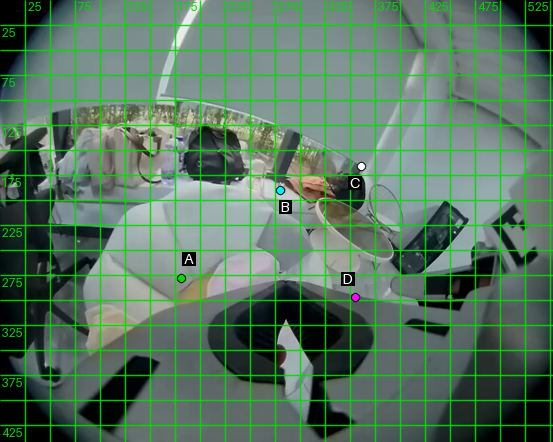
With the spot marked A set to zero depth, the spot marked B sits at 0.53 metres.
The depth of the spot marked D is 0.06 metres.
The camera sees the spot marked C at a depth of 1.25 metres.
